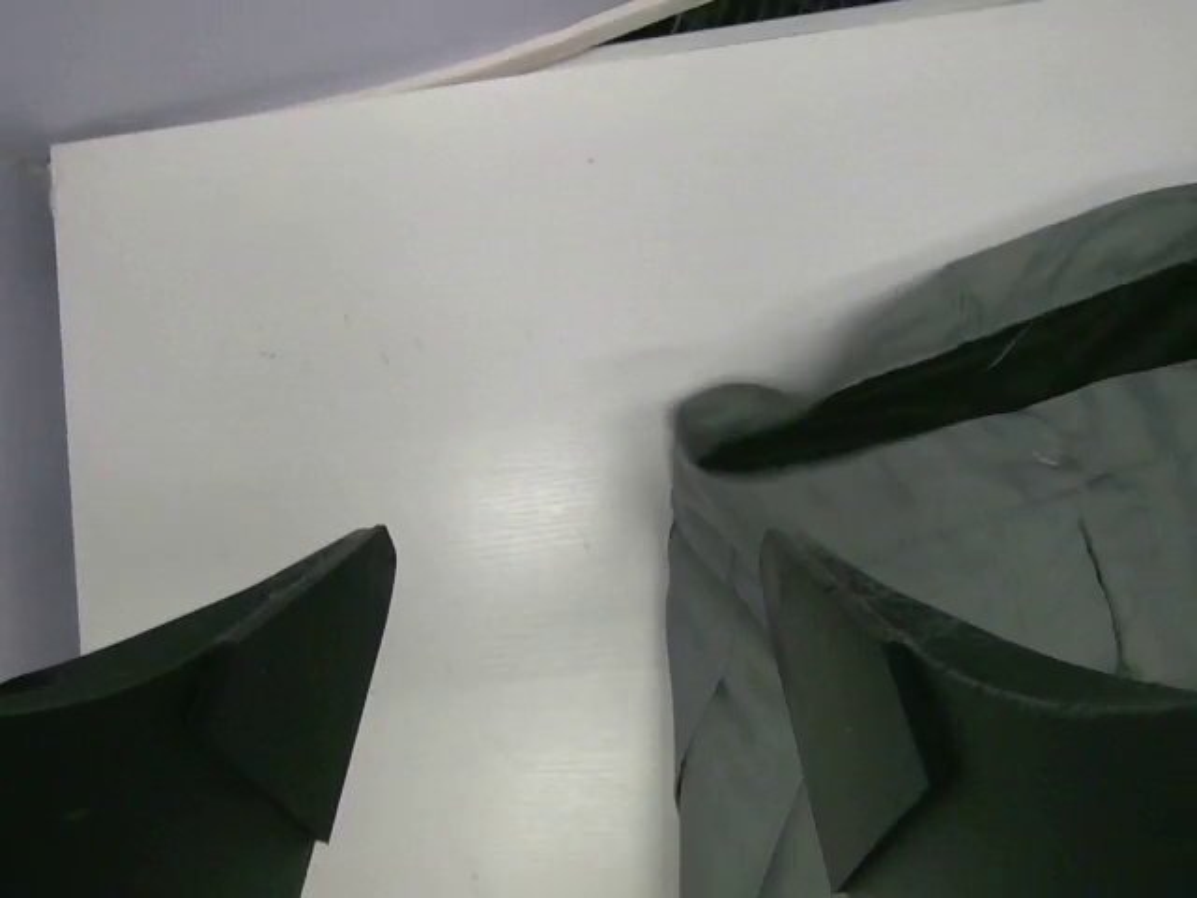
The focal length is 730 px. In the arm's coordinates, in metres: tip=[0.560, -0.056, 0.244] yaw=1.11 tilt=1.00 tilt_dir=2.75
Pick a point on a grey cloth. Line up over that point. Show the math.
Grey cloth: at (1040, 522)
Going straight down, the gripper lands at: (640, 537)
Offset right in the image ~ 0.192 m
Offset up in the image ~ 0.006 m
Image right, in the arm's axes = (cos(yaw), sin(yaw)) = (cos(1.11), sin(1.11)) = (0.445, 0.896)
Image up, in the arm's axes = (-sin(yaw), cos(yaw)) = (-0.896, 0.445)
Move = offset right * image right + offset up * image up = 0.192 * (0.445, 0.896) + 0.006 * (-0.896, 0.445) = (0.080, 0.175) m
Goal = tip + move = (0.560, -0.056) + (0.080, 0.175) = (0.640, 0.119) m
Distance to move = sqrt(0.080**2 + 0.175**2) = 0.192 m
Lined up to begin with (within 0.02 m)? 0.192 >= 0.02, so no
